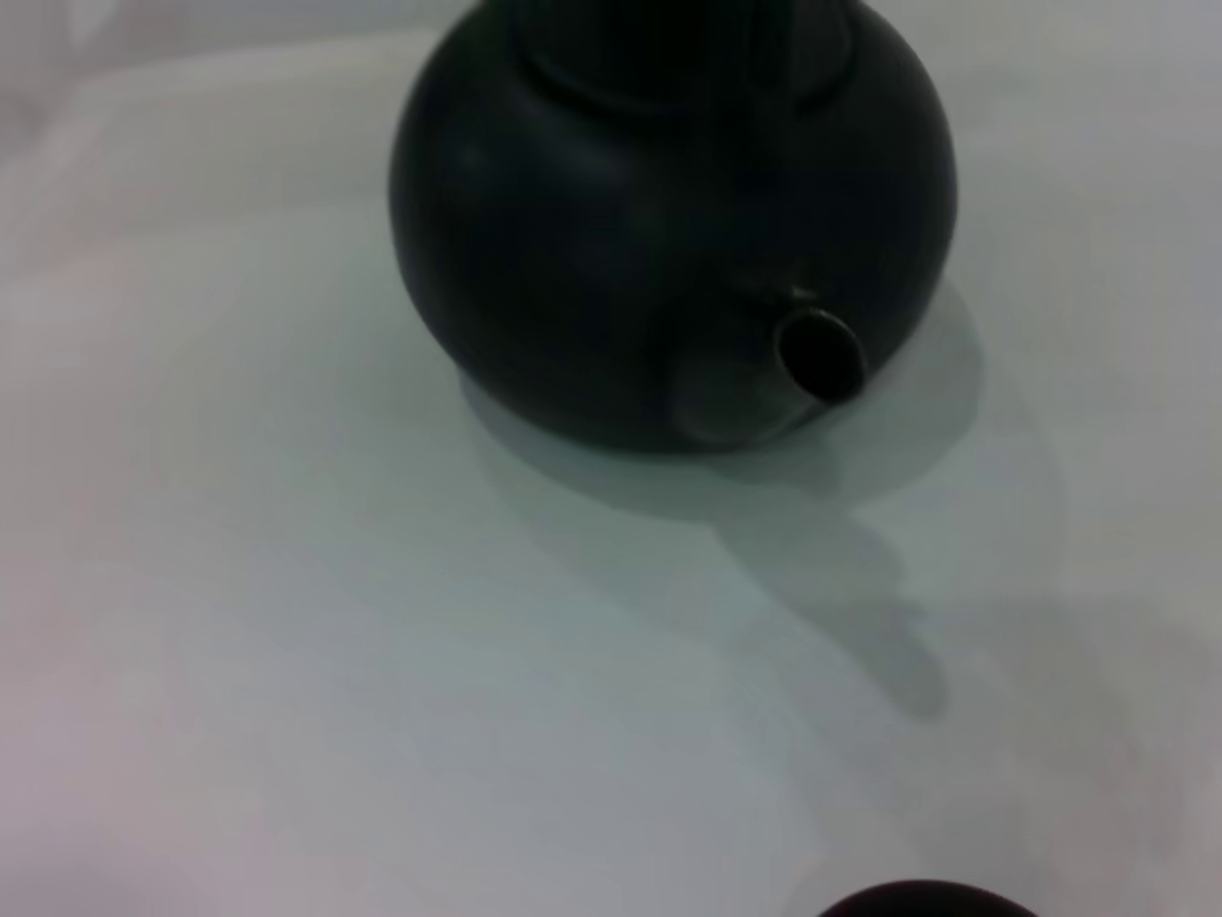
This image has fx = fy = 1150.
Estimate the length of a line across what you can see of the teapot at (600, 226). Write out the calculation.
Physical size ≈ 12.7 cm
Edges: (394, 226), (953, 226)
Size in pixels = 953 - 394 = 559 px
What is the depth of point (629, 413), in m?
0.251
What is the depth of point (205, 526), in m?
0.275
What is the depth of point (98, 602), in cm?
26.0
